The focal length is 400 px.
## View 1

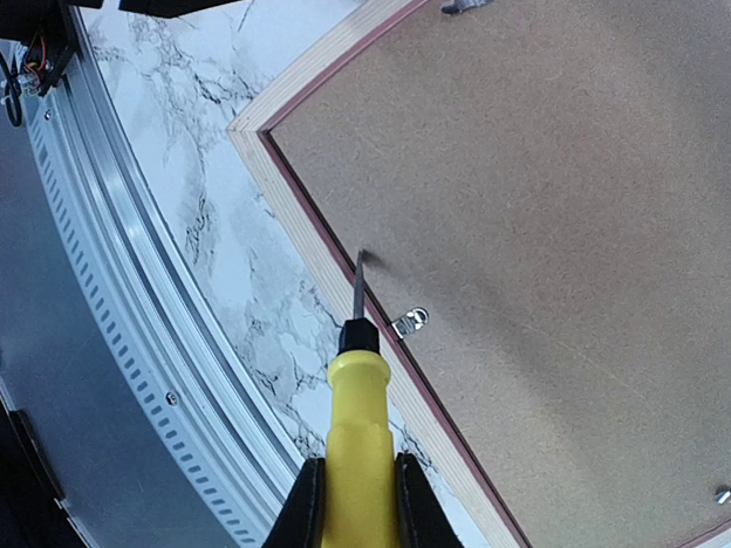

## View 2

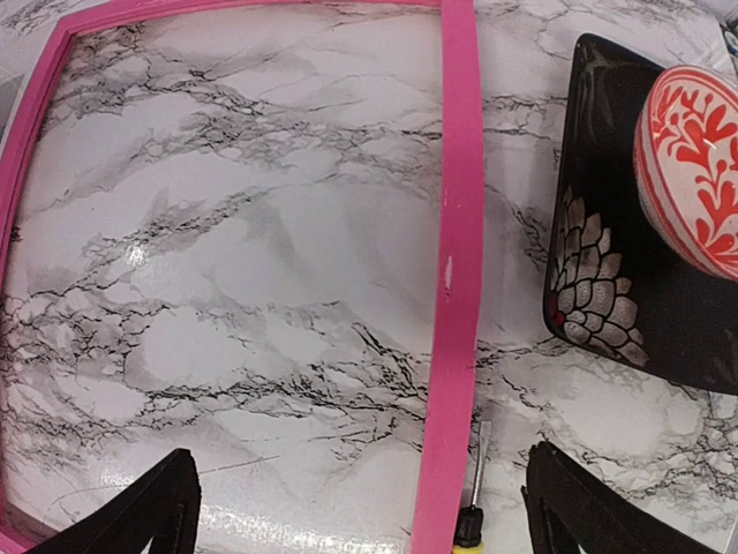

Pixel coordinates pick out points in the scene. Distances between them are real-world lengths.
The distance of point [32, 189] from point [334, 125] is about 23.3 cm.
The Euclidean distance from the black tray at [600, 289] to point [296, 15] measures 25.2 cm.
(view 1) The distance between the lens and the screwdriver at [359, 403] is 9.5 cm.
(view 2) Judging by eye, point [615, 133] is 19.4 cm from the camera.
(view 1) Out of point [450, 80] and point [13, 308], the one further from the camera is point [13, 308].
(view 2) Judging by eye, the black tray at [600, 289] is 17.9 cm from the camera.
